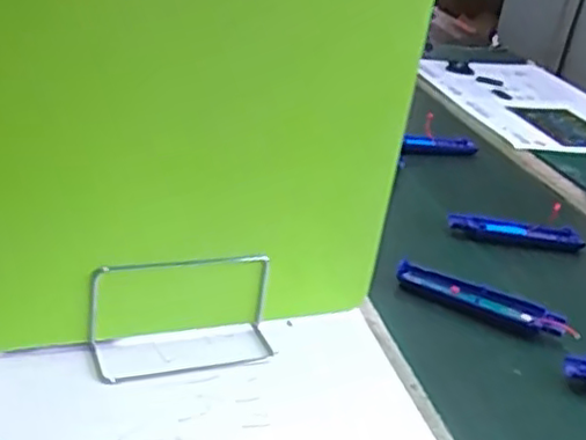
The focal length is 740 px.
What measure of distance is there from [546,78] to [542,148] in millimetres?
597

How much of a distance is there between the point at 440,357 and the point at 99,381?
319 mm

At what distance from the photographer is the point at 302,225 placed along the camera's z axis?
61.3cm

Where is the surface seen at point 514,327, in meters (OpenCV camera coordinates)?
(0.221, 0.107, 0.743)

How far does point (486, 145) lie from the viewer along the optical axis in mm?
1253

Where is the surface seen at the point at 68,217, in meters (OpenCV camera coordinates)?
(-0.169, -0.002, 0.559)

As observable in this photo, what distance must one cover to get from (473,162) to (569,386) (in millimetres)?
614

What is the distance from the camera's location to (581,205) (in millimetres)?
1077

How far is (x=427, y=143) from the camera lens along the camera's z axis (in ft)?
3.973

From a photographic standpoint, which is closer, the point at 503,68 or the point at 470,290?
the point at 470,290

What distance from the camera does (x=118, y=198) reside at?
1.781 feet

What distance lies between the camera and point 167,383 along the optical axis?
60.0cm

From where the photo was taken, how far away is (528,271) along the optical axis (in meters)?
0.930

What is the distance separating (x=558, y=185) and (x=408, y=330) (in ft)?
1.757

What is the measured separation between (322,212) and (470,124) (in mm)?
778

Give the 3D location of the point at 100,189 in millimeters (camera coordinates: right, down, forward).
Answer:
(-138, -22, 530)

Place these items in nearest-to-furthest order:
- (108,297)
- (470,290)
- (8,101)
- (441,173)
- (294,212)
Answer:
(8,101) → (294,212) → (108,297) → (470,290) → (441,173)

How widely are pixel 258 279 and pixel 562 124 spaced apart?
98.9 centimetres

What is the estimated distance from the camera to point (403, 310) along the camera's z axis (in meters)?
0.767

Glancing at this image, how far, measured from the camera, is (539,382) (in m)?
0.675

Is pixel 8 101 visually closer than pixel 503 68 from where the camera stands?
Yes

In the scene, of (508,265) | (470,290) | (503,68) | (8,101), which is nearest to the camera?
(8,101)

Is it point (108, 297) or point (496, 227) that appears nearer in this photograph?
point (108, 297)
